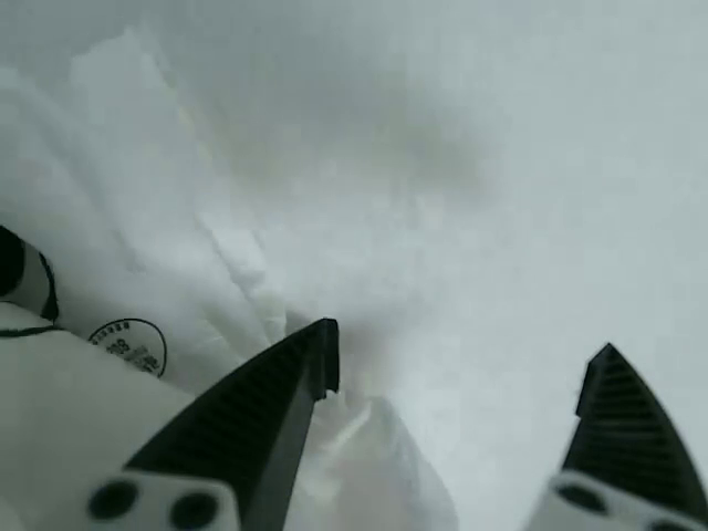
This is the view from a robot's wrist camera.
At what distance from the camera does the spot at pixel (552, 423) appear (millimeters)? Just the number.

189

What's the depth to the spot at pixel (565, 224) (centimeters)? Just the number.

15.9

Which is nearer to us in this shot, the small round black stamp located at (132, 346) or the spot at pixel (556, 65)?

spot at pixel (556, 65)

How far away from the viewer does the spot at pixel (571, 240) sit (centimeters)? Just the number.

16.1

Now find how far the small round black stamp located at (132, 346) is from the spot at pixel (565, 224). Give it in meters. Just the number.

0.154

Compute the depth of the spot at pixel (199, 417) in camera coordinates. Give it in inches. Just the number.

3.7

